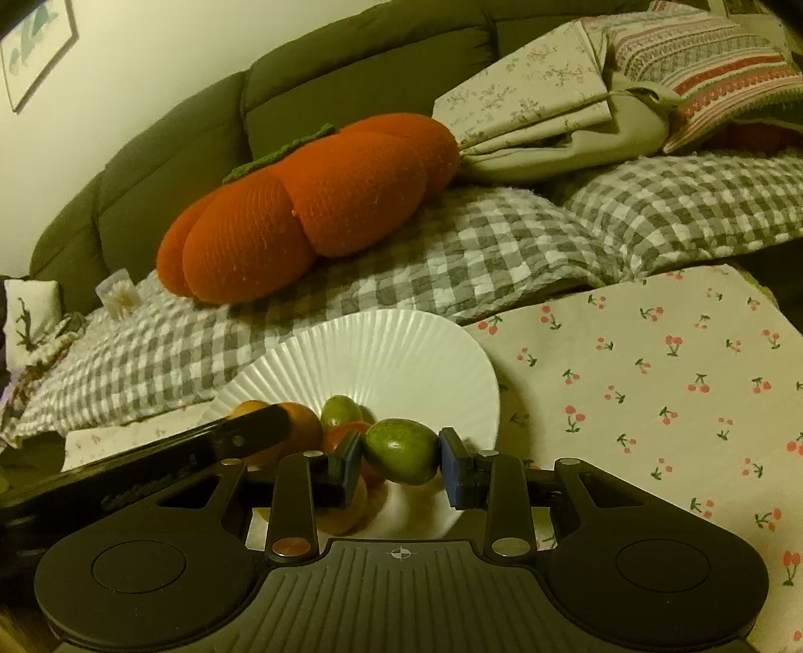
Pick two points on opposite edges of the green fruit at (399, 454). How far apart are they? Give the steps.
Physical size ≈ 2.2 cm
Opposite edges: (395, 482), (406, 419)
Size in the image = √((406 - 395)² + (482 - 419)²) = 64 px
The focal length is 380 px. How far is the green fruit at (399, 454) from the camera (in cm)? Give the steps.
Depth = focal length · physical size / size in the image = 380 · 2.2 / 64 = 13.1 cm
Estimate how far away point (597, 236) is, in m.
0.330
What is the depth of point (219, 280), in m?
0.287
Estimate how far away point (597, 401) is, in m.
0.194
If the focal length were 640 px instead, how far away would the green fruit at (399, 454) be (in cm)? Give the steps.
Depth = focal length · physical size / size in the image = 640 · 2.2 / 64 = 22.0 cm
